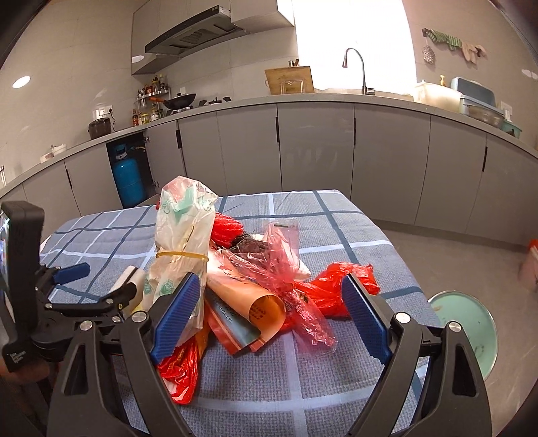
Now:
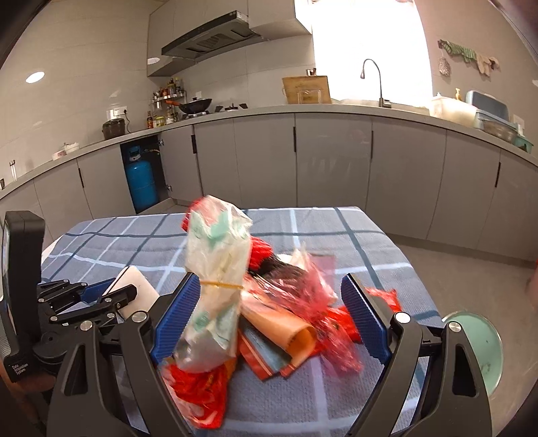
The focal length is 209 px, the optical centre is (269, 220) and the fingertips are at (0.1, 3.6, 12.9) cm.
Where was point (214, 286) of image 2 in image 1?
[178, 256]
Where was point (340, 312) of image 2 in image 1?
[312, 286]
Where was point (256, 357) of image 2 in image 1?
[225, 331]
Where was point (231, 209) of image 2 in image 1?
[197, 185]
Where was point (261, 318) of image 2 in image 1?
[228, 290]
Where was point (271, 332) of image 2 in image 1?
[238, 305]
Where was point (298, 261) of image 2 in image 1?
[267, 236]
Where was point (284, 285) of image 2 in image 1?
[251, 258]
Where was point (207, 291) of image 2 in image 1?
[171, 261]
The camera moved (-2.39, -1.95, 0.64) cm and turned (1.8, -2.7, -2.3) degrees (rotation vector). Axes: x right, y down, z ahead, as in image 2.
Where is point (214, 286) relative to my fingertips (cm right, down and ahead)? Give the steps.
In image 1: (178, 256)
Lens distortion: too large to triangulate
Depth by eye ≈ 14.7 cm
Right of the camera ≈ -4.1 cm
Down from the camera ≈ 4.9 cm
From the fingertips = (right, down, depth) - fingertips = (-4.1, 4.9, 14.7) - (0.1, 3.6, 12.9) = (-4.2, 1.3, 1.8) cm
Between the fingers? maybe
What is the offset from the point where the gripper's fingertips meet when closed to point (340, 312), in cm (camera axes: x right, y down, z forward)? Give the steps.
In image 1: (312, 286)
Lens distortion: too large to triangulate
Depth by eye ≈ 18.9 cm
Right of the camera ≈ 7.3 cm
Down from the camera ≈ 9.4 cm
From the fingertips = (right, down, depth) - fingertips = (7.3, 9.4, 18.9) - (0.1, 3.6, 12.9) = (7.2, 5.8, 6.0) cm
Between the fingers? no
